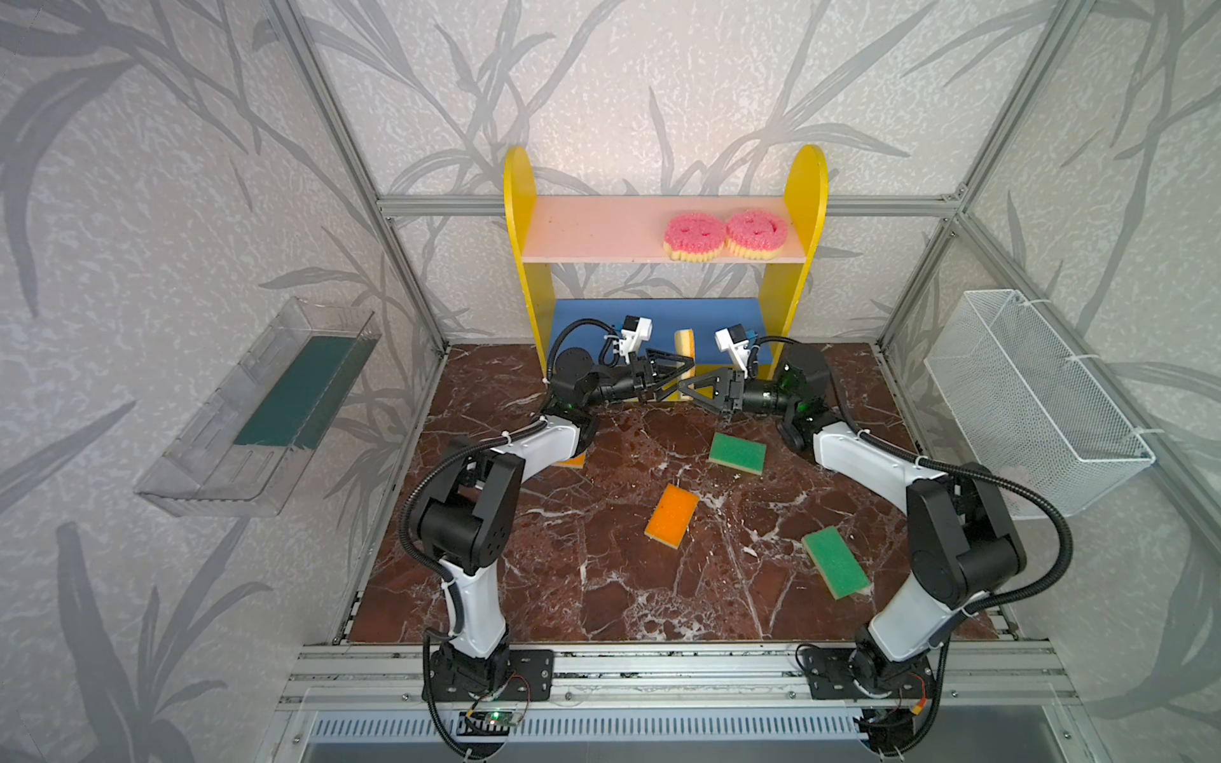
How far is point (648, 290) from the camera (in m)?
1.162
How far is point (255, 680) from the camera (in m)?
0.695
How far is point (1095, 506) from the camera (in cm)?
68.9
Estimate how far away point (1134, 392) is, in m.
0.651
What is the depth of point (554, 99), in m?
0.834
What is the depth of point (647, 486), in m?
0.971
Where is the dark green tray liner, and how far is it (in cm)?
(316, 384), 66.1 cm
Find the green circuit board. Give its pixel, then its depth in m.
(503, 717), 0.715 m
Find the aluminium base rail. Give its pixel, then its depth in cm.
(683, 678), 76.6 cm
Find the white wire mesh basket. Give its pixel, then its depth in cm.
(1059, 429), 62.3 cm
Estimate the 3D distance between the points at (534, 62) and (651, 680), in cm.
104.2
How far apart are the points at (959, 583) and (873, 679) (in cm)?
30.0
